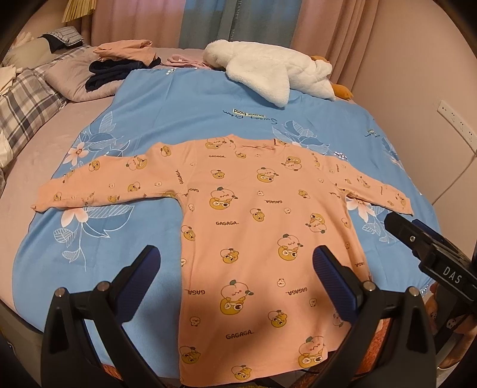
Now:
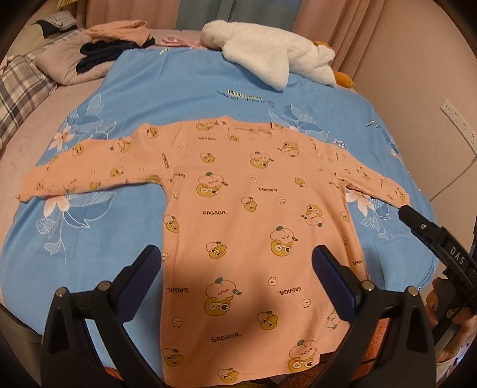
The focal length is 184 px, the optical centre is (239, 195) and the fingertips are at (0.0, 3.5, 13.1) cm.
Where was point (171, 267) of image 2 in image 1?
[189, 271]
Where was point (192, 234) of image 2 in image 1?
[207, 242]
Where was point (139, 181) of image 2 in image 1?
[156, 196]
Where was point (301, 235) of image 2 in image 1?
[305, 241]
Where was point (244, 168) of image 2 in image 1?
[251, 182]
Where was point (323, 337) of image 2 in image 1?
[329, 334]
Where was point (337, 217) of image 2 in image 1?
[338, 223]
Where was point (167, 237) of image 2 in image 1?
[185, 244]
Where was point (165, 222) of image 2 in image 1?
[183, 232]
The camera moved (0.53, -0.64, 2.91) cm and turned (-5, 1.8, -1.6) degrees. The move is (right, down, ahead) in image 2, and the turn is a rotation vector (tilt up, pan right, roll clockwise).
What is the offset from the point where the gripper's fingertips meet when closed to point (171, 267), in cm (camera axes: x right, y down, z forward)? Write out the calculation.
In image 1: (189, 271)
Lens distortion: significant, but it mostly cancels in the depth
With the camera's turn undone = (189, 271) rotated by (5, -1.8, 1.6) degrees = (183, 252)
Parallax in y = 252 − 267 = -15 px
Pixels from centre = 252 − 195 = 57 px
Depth = (focal length × move down − pixels from centre × move ahead) / parallax = (184 × (-0.64) − 57 × 2.91) / (-15) = (-117.76 − 165.87) / (-15) = -283.63 / (-15) = 18.9 cm
Right of the camera ≈ -7.8 cm
Down from the camera ≈ 8.3 cm
From the fingertips = (right, down, depth) − fingertips = (-7.8, 8.3, 18.9) − (0.0, 3.5, 13.1) = (-7.8, 4.8, 5.8) cm
Is that point where the fingertips would close? no
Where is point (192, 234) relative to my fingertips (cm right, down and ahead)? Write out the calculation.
In image 1: (207, 242)
Lens distortion: too large to triangulate
Depth by eye ≈ 22.4 cm
Right of the camera ≈ -5.9 cm
Down from the camera ≈ 4.9 cm
From the fingertips = (right, down, depth) − fingertips = (-5.9, 4.9, 22.4) − (0.0, 3.5, 13.1) = (-5.9, 1.4, 9.3) cm
Is that point where the fingertips would close? no
